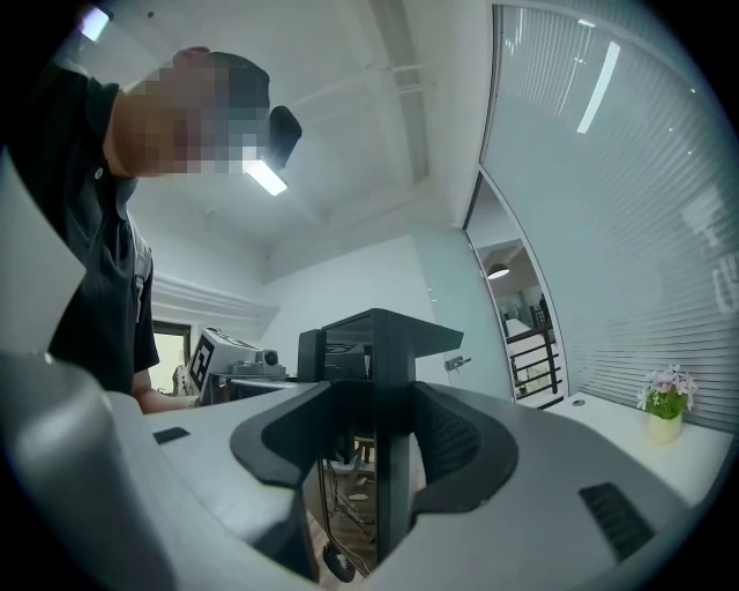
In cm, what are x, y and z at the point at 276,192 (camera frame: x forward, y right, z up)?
(150.8, -97.2, 105.7)

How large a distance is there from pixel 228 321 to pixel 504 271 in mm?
5041

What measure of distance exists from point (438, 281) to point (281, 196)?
2.449m

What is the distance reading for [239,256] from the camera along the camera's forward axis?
2470 millimetres

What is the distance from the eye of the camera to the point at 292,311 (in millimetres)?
2447

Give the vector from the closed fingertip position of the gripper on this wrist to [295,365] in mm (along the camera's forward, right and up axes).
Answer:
(2113, -1056, -929)

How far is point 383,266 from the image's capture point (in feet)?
7.029

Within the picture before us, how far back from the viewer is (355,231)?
2.483 metres

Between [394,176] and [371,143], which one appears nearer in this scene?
[371,143]

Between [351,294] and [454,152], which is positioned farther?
[351,294]

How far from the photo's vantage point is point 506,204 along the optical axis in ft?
3.044

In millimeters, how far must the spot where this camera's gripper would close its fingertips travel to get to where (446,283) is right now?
1650

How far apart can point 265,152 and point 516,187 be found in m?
2.424

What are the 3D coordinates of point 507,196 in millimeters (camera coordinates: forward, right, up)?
(894, 907, 655)

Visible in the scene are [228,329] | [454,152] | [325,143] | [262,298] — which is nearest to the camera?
[454,152]

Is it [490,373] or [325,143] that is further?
[325,143]

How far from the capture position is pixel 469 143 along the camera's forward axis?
101.1cm

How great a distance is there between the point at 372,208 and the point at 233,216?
2224mm

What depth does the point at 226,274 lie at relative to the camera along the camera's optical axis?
2224 mm

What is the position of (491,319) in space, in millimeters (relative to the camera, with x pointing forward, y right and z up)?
(1614, 1262, -255)

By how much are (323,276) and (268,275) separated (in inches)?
50.40

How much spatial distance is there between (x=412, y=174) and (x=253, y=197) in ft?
7.715

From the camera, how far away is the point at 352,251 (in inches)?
93.49

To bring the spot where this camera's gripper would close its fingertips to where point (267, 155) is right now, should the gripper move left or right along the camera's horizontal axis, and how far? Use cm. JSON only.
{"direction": "left", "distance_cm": 120.5}

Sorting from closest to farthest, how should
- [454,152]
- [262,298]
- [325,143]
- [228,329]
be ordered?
[454,152], [325,143], [228,329], [262,298]

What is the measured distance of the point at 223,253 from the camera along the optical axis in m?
2.192

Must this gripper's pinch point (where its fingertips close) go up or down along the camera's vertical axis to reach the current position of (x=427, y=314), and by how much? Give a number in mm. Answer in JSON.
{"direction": "down", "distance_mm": 157}
